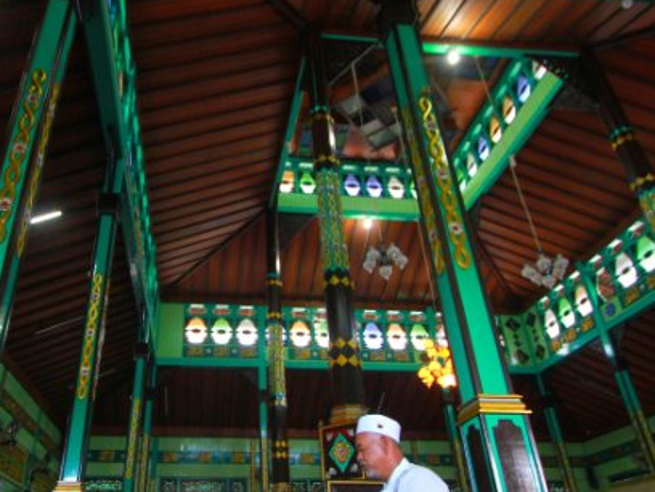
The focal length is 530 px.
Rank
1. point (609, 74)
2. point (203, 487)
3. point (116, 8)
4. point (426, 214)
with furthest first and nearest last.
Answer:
point (203, 487), point (609, 74), point (116, 8), point (426, 214)

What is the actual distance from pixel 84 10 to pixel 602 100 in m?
7.15

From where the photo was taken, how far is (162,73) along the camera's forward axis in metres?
6.88

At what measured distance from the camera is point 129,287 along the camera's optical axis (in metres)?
9.23

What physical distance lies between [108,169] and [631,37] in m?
7.82

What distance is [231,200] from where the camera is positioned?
10256 millimetres

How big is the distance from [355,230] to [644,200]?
6008 mm

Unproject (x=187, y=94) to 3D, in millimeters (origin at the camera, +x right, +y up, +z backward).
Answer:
(-1986, 2094, -7344)

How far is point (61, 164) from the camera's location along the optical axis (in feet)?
20.6

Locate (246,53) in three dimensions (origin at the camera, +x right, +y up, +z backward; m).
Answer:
(-1.17, 2.62, -7.49)

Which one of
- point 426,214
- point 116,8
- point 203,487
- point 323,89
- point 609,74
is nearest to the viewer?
point 426,214

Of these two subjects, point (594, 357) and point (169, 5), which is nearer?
point (169, 5)

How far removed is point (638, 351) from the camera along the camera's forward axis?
40.6ft

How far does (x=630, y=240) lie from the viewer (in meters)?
11.6

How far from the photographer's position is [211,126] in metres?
8.15

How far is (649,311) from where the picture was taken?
11306 millimetres

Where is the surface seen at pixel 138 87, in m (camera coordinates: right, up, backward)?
(-2.50, 2.07, -6.84)

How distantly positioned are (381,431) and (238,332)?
10473mm

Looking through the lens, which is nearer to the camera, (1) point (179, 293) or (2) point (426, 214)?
(2) point (426, 214)

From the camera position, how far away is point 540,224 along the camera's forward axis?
12609mm

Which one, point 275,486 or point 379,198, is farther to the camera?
point 379,198

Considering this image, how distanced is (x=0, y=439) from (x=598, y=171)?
1160cm

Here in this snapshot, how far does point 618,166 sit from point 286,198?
600cm
